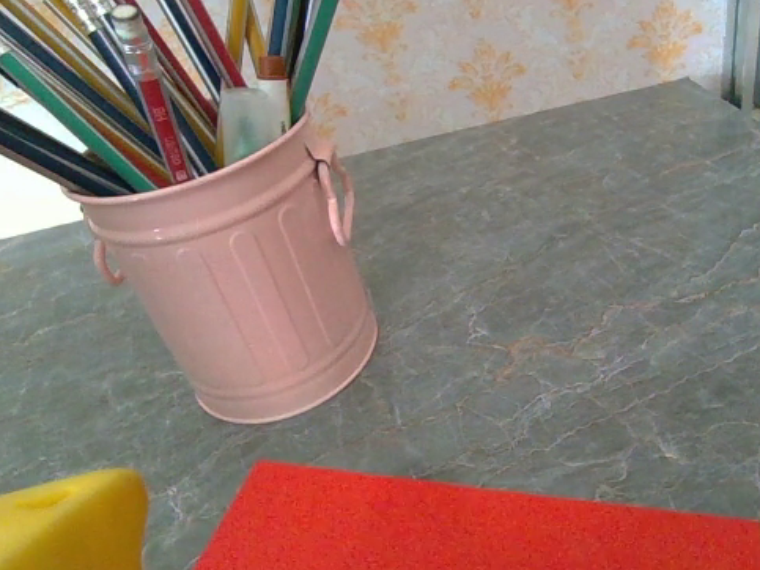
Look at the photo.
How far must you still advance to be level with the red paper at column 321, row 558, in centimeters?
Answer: 7.7 cm
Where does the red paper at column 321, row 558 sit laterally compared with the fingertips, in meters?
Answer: 0.047 m to the left
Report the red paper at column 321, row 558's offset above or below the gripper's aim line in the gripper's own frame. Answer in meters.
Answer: 0.109 m down
